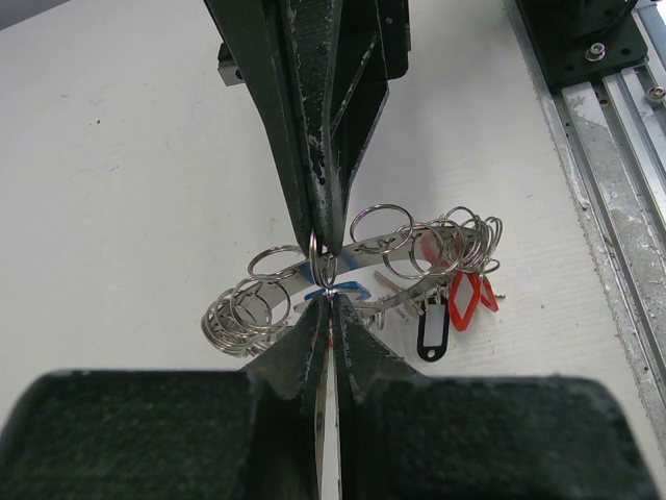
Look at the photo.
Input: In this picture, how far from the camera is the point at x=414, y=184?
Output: about 33.4 cm
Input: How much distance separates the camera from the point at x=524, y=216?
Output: about 30.2 cm
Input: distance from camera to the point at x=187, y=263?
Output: about 37.5 cm
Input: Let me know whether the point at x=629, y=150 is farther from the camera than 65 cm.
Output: no
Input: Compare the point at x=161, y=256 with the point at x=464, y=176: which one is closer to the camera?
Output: the point at x=464, y=176
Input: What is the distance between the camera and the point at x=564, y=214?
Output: about 29.5 cm
